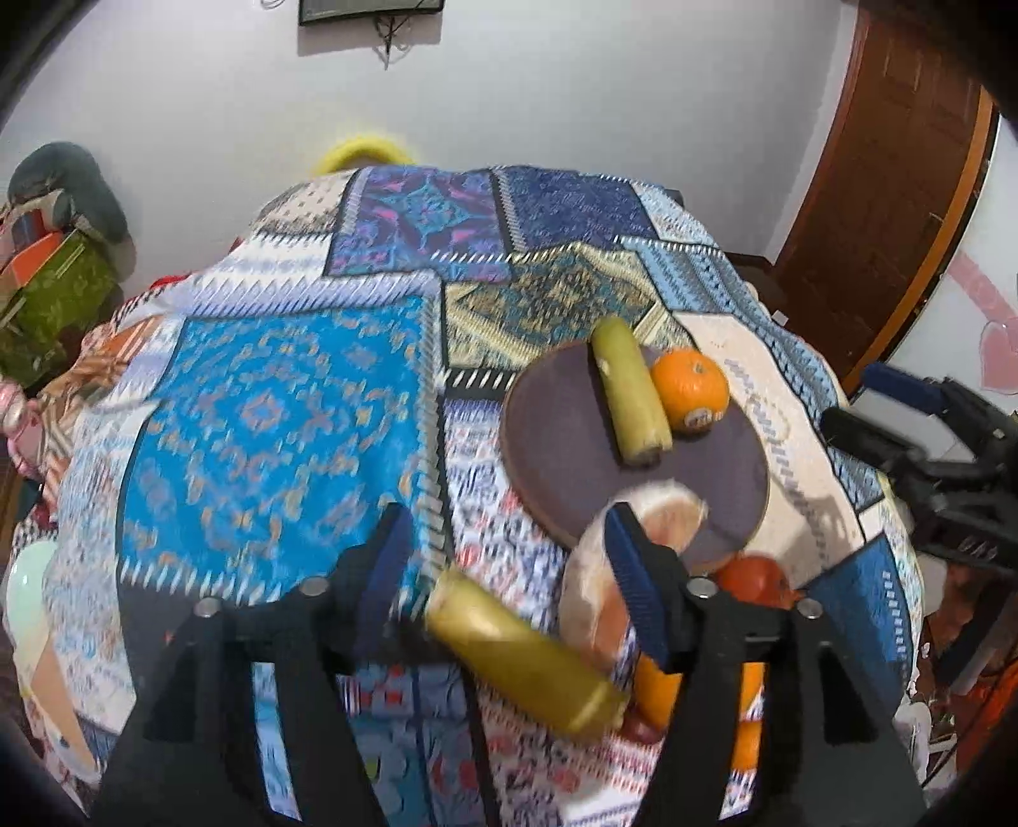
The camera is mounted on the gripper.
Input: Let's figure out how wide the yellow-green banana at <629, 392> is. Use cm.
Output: 3.4
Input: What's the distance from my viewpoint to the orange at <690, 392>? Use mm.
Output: 244
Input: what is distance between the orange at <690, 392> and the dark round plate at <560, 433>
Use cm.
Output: 9.3
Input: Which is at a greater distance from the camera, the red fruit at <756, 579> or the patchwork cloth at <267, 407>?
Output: patchwork cloth
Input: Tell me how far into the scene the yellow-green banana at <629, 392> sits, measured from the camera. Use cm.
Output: 24.6
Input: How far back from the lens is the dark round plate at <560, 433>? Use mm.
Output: 254
